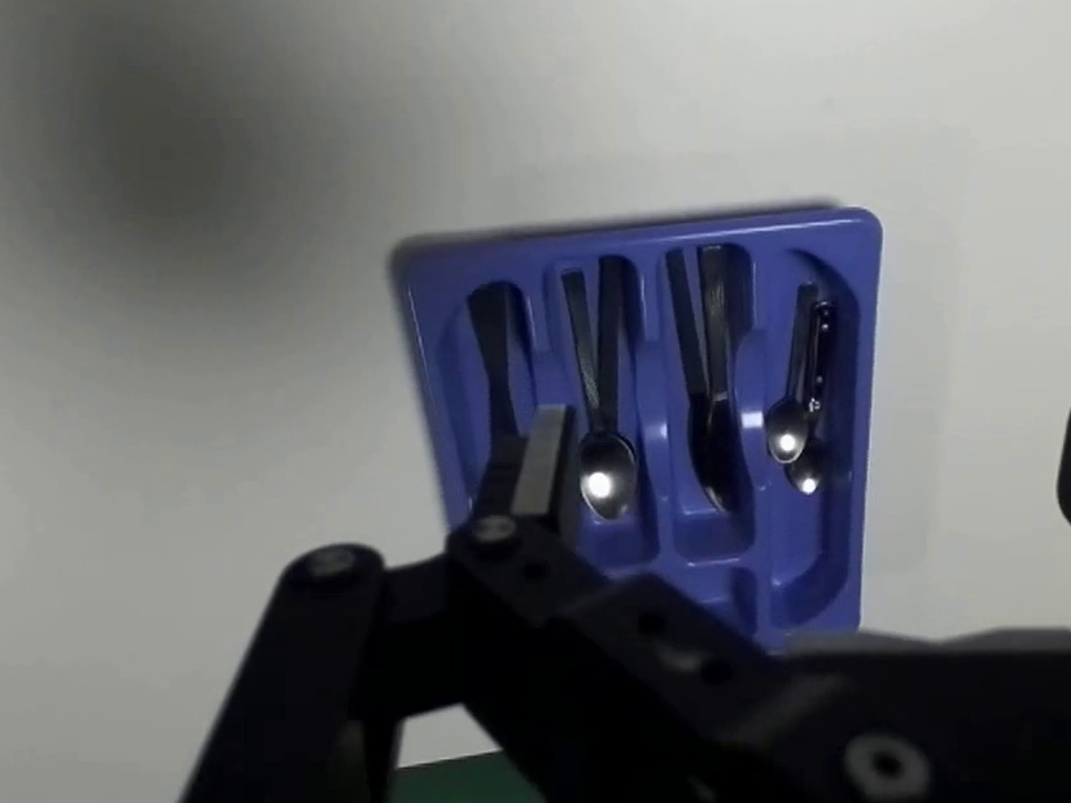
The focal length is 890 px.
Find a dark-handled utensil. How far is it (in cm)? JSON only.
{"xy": [488, 301], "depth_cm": 54.6}
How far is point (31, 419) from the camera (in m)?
0.570
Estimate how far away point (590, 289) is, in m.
0.554
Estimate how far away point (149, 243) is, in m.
0.526
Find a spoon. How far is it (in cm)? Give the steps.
Position in the image: (788, 415)
Opposite edges: (785, 463), (793, 314)
Span in pixels = sqrt((793 - 785)^2 + (463 - 314)^2) = 149 px
Physical span: about 10.2 cm
Depth = focal length * physical span / span in pixels = 890 * 10.2 / 149 = 60.9 cm
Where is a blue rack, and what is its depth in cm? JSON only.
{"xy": [759, 558], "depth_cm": 63.2}
